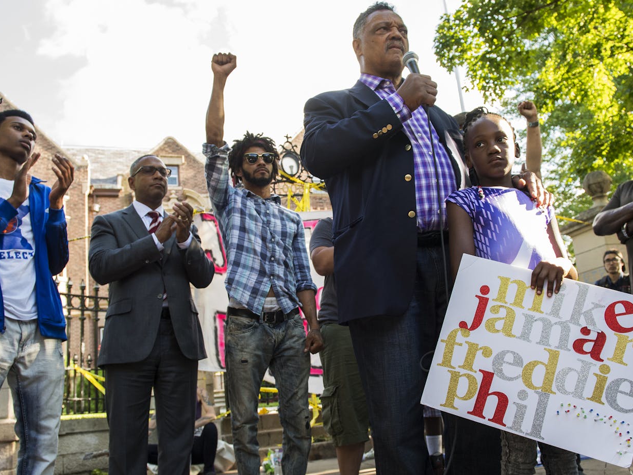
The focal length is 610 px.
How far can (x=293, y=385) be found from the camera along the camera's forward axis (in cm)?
387

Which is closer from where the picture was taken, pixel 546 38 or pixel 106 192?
pixel 546 38

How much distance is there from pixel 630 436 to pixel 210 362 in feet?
18.5

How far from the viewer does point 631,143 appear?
10.8 metres

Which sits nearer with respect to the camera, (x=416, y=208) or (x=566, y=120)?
(x=416, y=208)

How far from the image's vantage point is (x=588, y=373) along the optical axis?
218 centimetres

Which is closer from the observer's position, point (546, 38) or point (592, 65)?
point (592, 65)

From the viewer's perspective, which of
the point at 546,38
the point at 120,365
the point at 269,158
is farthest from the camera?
the point at 546,38

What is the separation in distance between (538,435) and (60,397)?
2.56 m

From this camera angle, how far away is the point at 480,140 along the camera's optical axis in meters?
2.70

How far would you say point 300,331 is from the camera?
4.00 meters

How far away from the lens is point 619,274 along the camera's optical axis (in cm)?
798

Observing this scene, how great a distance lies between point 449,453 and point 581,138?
34.2ft

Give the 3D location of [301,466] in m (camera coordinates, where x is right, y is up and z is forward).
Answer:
(-0.10, -1.43, 3.78)

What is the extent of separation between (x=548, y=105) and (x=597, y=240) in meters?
3.38

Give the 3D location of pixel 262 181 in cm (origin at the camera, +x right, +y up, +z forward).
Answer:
(-39, 41, 437)

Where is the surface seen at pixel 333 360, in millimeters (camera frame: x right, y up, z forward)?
(122, -899, 4423)

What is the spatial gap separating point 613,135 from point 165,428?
392 inches

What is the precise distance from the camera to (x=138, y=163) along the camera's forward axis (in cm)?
435

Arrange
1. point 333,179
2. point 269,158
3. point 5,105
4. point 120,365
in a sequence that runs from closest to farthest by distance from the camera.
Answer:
1. point 333,179
2. point 120,365
3. point 269,158
4. point 5,105

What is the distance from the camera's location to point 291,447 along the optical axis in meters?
3.83

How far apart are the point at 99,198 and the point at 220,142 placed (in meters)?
27.2

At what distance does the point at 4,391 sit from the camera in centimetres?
565
